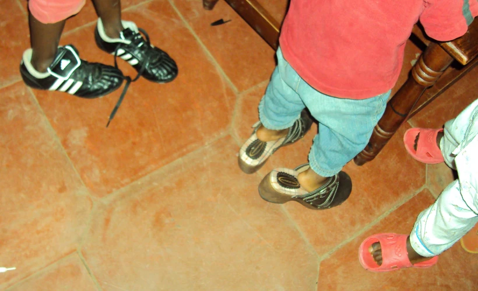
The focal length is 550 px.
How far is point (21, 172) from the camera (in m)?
1.041
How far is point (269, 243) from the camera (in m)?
1.043
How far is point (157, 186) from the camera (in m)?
1.057
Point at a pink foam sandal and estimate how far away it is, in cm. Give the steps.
Pixel: (389, 253)
Opposite edges: (358, 249), (438, 260)
Size in pixels = √((438 - 358)² + (260 - 249)²) = 81 px
Actual size ≈ 15.0 cm
Depth = focal length · actual size / size in pixels = 550 · 15.0 / 81 = 101.9 cm
